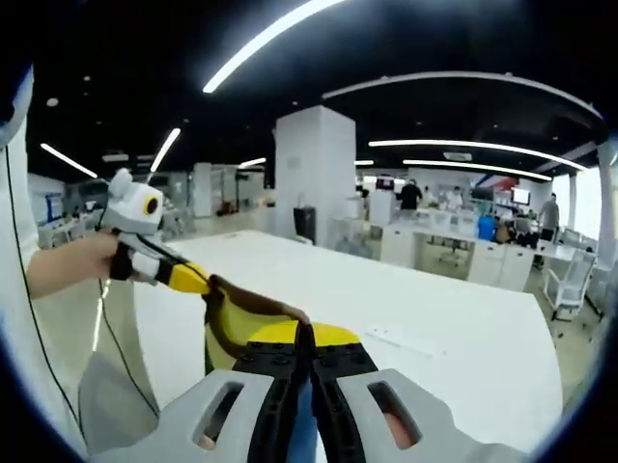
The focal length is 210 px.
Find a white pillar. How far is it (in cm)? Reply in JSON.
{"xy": [314, 178], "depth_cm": 303.5}
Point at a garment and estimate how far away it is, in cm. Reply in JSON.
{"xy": [237, 323], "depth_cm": 16.9}
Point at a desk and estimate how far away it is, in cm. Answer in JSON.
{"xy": [425, 318], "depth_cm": 56.8}
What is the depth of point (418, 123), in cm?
328.1
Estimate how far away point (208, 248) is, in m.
1.42
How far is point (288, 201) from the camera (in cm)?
345.2
